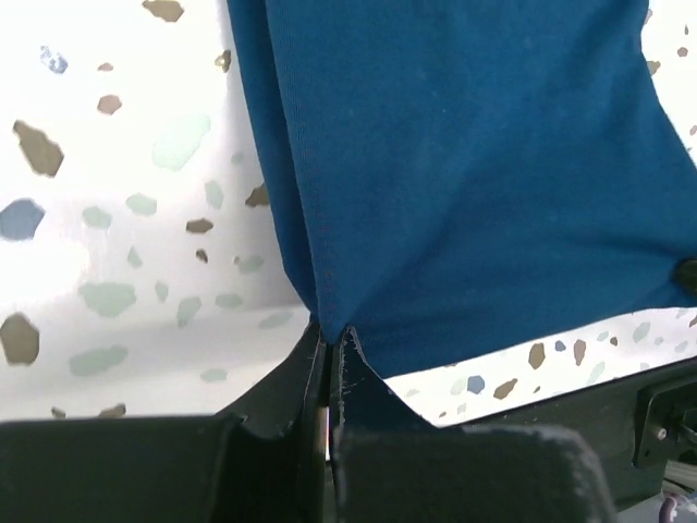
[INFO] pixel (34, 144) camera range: 146 mm.
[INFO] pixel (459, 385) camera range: 254 mm.
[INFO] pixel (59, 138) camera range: 148 mm.
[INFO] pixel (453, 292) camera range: 202 mm.
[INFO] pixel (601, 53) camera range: 232 mm.
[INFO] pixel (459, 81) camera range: 202 mm.
